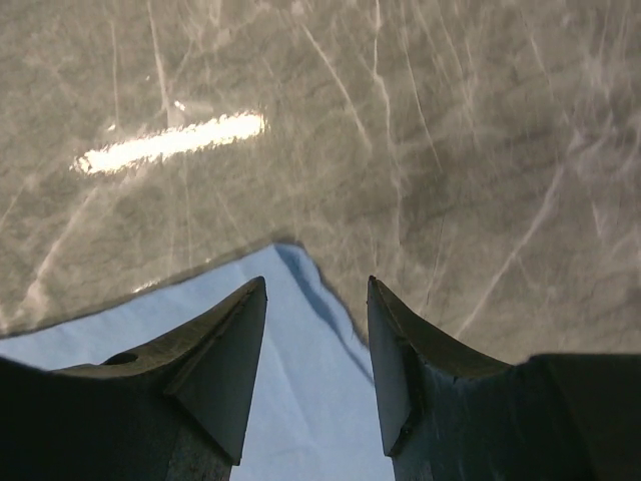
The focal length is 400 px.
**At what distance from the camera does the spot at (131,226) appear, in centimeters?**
19.7 centimeters

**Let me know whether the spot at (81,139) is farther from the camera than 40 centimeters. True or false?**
false

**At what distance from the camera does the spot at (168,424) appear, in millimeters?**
63 millimeters

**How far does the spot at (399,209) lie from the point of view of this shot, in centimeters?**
17.9 centimeters

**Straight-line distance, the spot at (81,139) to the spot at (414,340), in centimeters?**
18.1 centimeters

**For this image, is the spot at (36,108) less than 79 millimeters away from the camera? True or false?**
false

